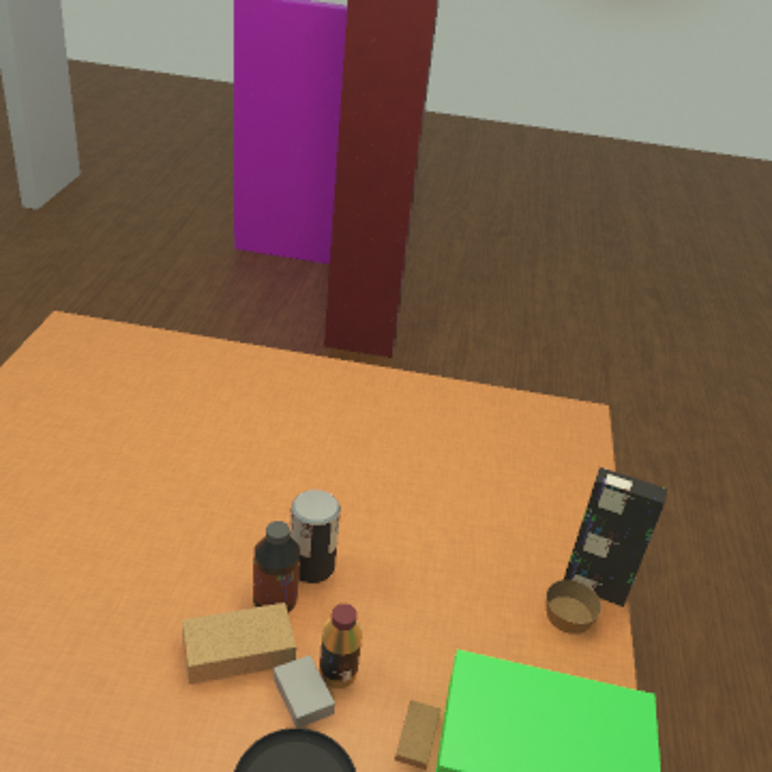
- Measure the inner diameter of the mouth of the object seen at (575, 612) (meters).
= 0.074
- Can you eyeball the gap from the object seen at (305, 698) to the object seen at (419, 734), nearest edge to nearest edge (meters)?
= 0.084
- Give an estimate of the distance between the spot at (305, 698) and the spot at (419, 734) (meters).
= 0.140
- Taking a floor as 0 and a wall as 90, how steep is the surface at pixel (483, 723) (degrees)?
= 0
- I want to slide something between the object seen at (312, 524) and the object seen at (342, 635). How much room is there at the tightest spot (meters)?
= 0.118
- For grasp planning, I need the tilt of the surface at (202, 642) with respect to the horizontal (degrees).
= 0
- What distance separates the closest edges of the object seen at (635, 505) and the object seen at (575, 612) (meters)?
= 0.013
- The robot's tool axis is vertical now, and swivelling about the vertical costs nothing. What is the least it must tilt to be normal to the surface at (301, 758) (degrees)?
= 0
